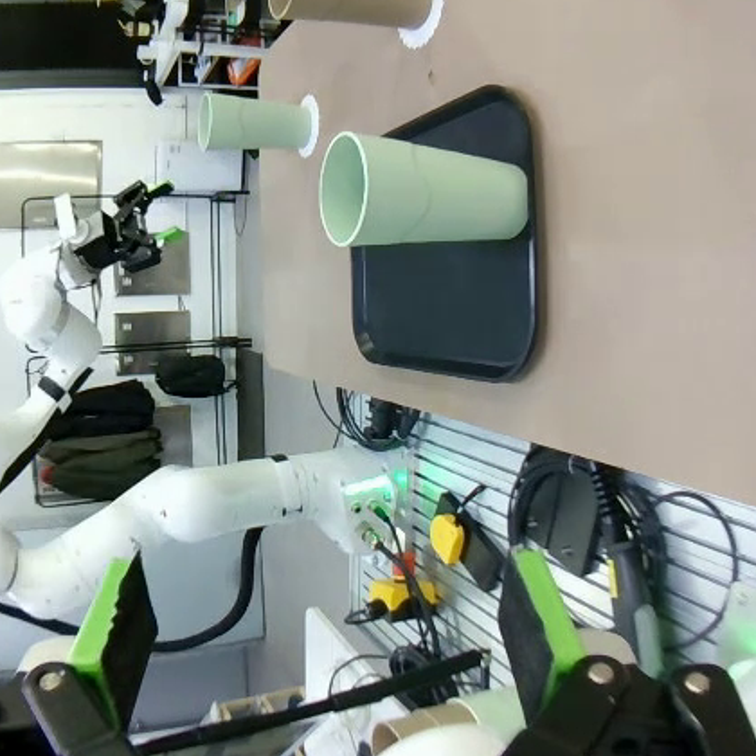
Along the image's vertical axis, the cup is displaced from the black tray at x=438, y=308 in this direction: up.
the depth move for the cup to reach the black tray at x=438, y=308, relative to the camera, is farther
